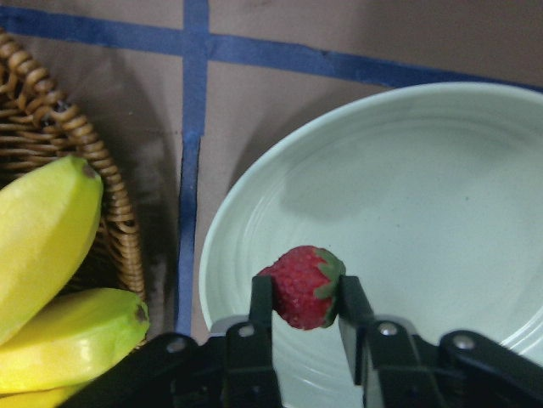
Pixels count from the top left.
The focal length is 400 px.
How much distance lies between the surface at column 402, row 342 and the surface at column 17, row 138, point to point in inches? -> 6.6 inches
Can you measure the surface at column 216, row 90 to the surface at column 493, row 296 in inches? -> 6.5 inches
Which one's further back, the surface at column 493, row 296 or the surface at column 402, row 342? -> The surface at column 493, row 296
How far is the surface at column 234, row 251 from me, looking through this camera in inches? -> 7.0 inches
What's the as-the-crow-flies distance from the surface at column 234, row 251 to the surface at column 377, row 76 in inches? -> 3.7 inches
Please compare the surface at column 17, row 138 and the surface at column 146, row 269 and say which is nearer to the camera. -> The surface at column 17, row 138
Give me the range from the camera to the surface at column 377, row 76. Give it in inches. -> 6.1 inches
